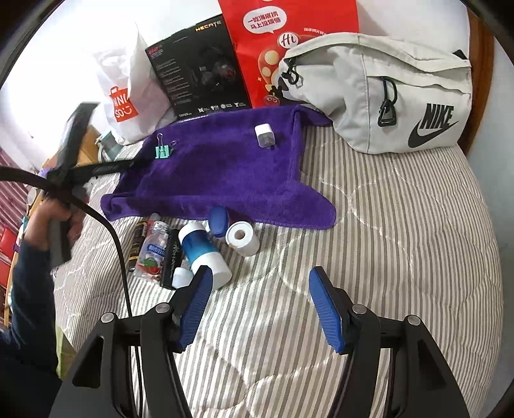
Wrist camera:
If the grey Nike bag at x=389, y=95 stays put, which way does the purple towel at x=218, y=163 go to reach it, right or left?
Right.

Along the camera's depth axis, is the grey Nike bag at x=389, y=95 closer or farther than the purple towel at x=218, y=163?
Closer.

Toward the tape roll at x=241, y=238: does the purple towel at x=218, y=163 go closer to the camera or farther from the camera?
Closer.

